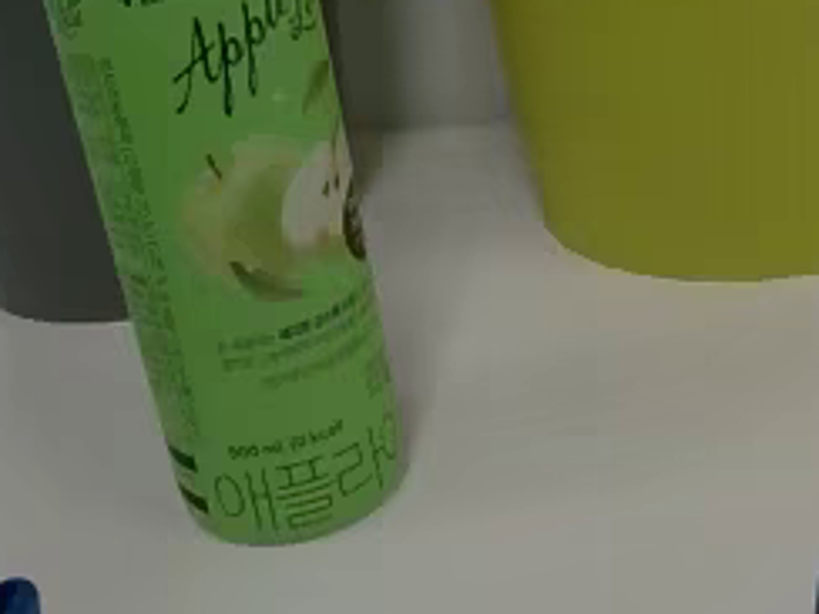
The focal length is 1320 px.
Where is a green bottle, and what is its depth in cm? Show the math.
Pixel: (186, 25)
Edges: (86, 151), (333, 89)
Size in the image = √((333 - 86)² + (151 - 89)²) = 255 px
True size ≈ 6.0 cm
Distance from the camera = focal length × true size / size in the image = 1320 × 6.0 / 255 = 31.1 cm
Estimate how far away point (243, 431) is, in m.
0.33
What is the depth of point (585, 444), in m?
0.37
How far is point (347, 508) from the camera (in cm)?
34.6
